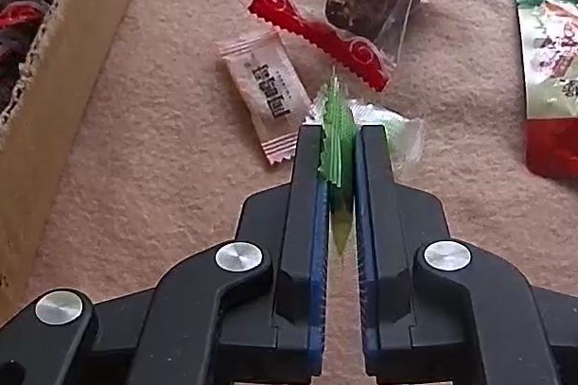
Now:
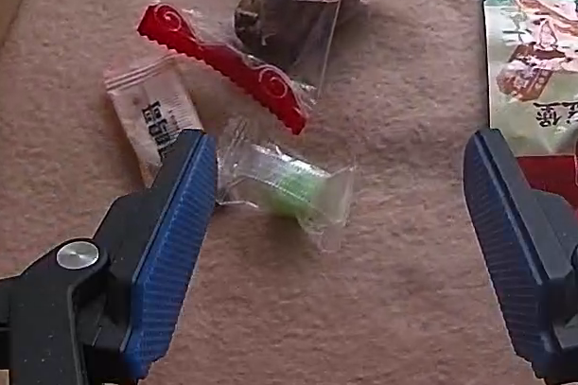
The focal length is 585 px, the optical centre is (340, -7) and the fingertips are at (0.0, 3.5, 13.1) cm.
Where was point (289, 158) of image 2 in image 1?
[374, 108]
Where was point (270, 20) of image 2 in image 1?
[358, 4]
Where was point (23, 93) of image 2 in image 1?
[144, 57]
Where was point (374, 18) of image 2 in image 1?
[431, 15]
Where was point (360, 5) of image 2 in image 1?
[422, 3]
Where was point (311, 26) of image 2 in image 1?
[388, 13]
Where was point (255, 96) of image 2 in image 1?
[345, 63]
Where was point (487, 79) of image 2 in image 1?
[522, 62]
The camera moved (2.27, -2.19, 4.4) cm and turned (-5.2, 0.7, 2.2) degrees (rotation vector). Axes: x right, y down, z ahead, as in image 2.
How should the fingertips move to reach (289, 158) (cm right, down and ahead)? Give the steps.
Match in image 1: (374, 108)
Lens distortion: small
With the camera's turn undone = (374, 108) rotated by (5.2, -0.7, -2.2) degrees = (370, 52)
Parallax in y = 52 − 158 = -106 px
Pixels from centre = 52 − (-7) = 59 px
Depth = (focal length × move down − pixels from centre × move ahead) ÷ parallax = (585 × (-2.19) − 59 × 4.4) ÷ (-106) = (-1281.15 − 259.6) ÷ (-106) = -1540.75 ÷ (-106) = 14.5 cm
Right of the camera = (x − centre x) × depth ÷ focal length = (289 − 340) × 14.5 ÷ 585 = -1.3 cm
Down from the camera = (y − centre y) × depth ÷ focal length = (158 − (-7)) × 14.5 ÷ 585 = 4.1 cm
Offset = (right, down, depth) − fingertips = (-1.3, 4.1, 14.5) − (0.0, 3.5, 13.1) = (-1.3, 0.6, 1.4) cm
Is that point where the fingertips would close? maybe
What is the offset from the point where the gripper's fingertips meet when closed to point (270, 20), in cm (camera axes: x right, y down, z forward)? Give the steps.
Match in image 1: (358, 4)
Lens distortion: small
With the camera's turn undone = (358, 4) rotated by (5.2, -0.7, -2.2) degrees = (350, -50)
Parallax in x = 350 − 270 = 80 px
Pixels from centre = 350 − 340 = 10 px
Depth = (focal length × move right − pixels from centre × move ahead) ÷ parallax = (585 × 2.27 − 10 × 4.4) ÷ 80 = (1327.95 − 44) ÷ 80 = 1283.95 ÷ 80 = 16.0 cm
Right of the camera = (x − centre x) × depth ÷ focal length = (270 − 340) × 16.0 ÷ 585 = -1.9 cm
Down from the camera = (y − centre y) × depth ÷ focal length = (20 − (-7)) × 16.0 ÷ 585 = 0.7 cm
Offset = (right, down, depth) − fingertips = (-1.9, 0.7, 16.0) − (0.0, 3.5, 13.1) = (-1.9, -2.8, 2.9) cm
Is that point where the fingertips would close? no
